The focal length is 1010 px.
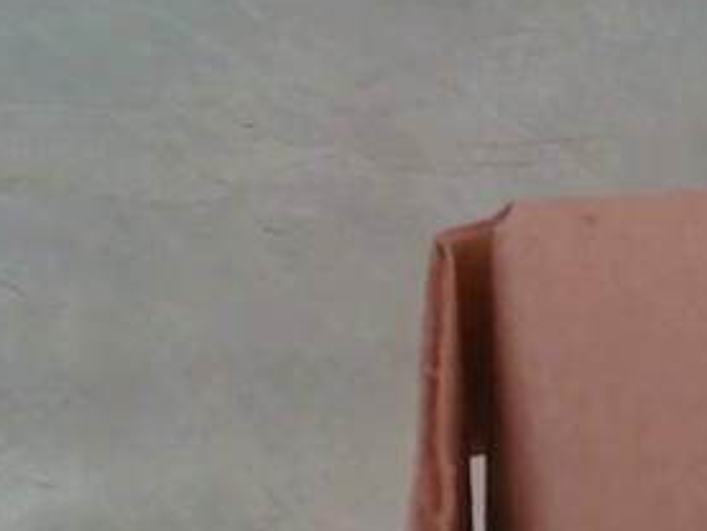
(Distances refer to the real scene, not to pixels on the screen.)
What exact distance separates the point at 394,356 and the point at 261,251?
4.2 centimetres

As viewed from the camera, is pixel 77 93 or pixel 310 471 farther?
pixel 77 93

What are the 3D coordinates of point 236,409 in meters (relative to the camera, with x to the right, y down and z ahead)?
(-0.027, 0.035, 0.243)

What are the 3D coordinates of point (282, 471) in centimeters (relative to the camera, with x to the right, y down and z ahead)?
(-1.7, 4.9, 24.0)

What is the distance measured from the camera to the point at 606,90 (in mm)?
303

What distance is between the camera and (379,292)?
10.34 inches

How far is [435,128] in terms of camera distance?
0.285 m

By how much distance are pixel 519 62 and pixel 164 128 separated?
0.104m

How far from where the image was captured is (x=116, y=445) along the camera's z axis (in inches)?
9.25

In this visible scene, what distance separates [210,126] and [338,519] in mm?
106

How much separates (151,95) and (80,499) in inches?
4.08

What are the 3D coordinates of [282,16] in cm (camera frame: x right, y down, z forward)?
(-1.8, -6.7, 28.8)

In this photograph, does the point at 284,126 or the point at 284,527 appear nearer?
the point at 284,527

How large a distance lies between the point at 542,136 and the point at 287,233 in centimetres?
8.2

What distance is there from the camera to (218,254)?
0.846 ft

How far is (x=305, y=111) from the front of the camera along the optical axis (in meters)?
0.278

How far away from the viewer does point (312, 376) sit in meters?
0.250

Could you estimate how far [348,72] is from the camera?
28.6 centimetres

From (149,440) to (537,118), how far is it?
0.142m

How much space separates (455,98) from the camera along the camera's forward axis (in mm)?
291
